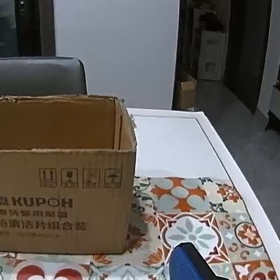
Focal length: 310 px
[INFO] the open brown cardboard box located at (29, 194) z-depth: 301 millimetres
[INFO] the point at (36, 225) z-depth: 323 millimetres
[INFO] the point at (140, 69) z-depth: 1529 millimetres
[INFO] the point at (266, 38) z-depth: 2627 millimetres
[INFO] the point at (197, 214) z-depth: 455 millimetres
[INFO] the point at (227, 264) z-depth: 371 millimetres
